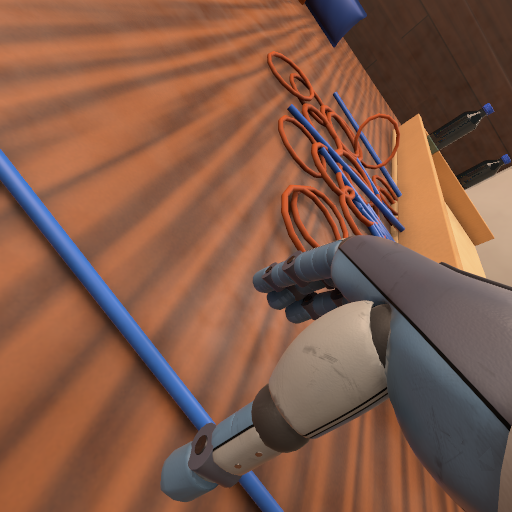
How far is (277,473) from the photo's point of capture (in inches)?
8.38

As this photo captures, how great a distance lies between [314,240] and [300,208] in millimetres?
59

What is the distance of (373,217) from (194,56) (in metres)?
0.369

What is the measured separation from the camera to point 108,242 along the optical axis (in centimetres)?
19.9

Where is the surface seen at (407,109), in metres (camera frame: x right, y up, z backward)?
(0.810, 0.783, -1.680)

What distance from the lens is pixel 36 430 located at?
5.42 inches

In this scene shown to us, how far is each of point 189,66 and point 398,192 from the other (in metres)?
0.538

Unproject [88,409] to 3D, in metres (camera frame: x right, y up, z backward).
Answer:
(-0.082, -0.075, -0.154)

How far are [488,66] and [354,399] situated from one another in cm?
199.0

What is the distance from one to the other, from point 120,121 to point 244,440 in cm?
24.9

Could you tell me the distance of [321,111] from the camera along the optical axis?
61.4 centimetres

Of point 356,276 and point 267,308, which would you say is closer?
point 356,276

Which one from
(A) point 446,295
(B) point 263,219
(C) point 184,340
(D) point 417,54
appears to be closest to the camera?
(A) point 446,295

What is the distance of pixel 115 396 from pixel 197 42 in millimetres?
417

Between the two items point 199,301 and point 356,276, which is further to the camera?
point 199,301

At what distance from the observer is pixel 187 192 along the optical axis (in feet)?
0.881

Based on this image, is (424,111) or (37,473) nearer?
(37,473)

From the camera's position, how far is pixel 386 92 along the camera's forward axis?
5.473 feet

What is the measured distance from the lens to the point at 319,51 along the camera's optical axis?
2.944 feet

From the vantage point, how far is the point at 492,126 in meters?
1.598

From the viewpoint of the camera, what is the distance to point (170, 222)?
241mm

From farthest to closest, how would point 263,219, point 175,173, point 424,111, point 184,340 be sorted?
point 424,111 → point 263,219 → point 175,173 → point 184,340

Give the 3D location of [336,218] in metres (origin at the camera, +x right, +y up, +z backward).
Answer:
(0.120, 0.056, -0.469)
